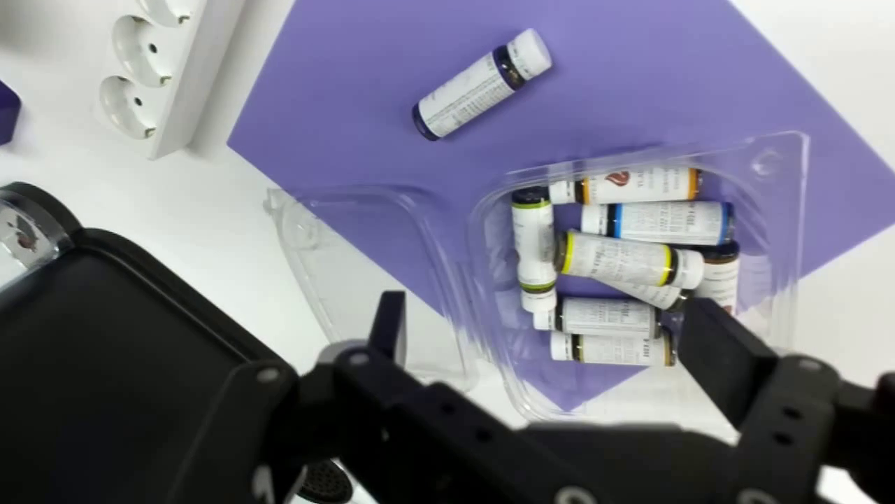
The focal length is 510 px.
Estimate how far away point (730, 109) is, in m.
0.264
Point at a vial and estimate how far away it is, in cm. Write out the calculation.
Location: (517, 61)
Opposite edges: (417, 127), (545, 44)
Size in pixels = √((545 - 417)² + (127 - 44)²) = 153 px
Real size ≈ 8.0 cm
Depth = focal length · real size / size in pixels = 510 · 8.0 / 153 = 26.7 cm
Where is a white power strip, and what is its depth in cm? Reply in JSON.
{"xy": [169, 33], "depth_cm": 29.0}
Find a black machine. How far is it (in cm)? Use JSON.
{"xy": [159, 411], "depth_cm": 40.7}
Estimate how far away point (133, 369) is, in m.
0.411
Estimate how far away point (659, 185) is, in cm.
27.0
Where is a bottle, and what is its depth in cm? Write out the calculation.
Location: (685, 222)
Opposite edges: (656, 242), (658, 202)
Size in pixels = √((658 - 656)² + (242 - 202)²) = 40 px
Real size ≈ 2.2 cm
Depth = focal length · real size / size in pixels = 510 · 2.2 / 40 = 28.1 cm
